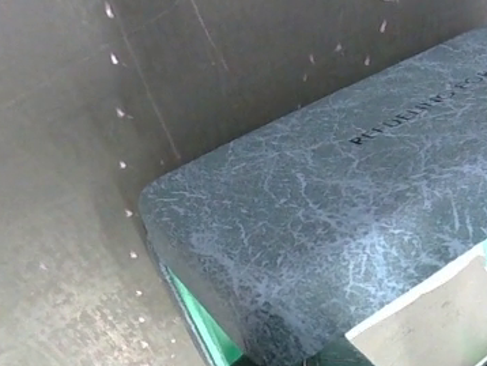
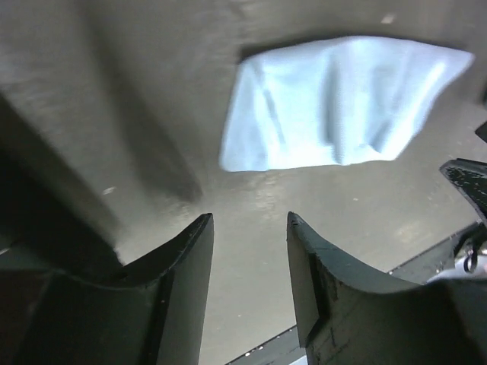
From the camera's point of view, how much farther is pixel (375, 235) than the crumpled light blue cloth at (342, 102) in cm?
13 centimetres

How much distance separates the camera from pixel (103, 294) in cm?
4 centimetres

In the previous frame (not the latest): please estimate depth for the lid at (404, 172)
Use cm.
11 centimetres

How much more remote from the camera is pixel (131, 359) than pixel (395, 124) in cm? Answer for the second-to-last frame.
5 centimetres

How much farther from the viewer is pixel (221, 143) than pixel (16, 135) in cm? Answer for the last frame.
4 centimetres

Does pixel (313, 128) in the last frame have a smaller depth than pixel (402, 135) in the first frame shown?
No

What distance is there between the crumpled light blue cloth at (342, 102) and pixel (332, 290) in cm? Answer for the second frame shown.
11 centimetres

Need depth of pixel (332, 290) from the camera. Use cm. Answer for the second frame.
7 centimetres

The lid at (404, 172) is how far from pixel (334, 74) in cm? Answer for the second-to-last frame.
7 centimetres

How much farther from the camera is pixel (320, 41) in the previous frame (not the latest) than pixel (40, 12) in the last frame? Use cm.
8 centimetres

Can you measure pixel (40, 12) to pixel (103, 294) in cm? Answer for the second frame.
8 centimetres

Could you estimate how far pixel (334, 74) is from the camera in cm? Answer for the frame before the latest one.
17 centimetres

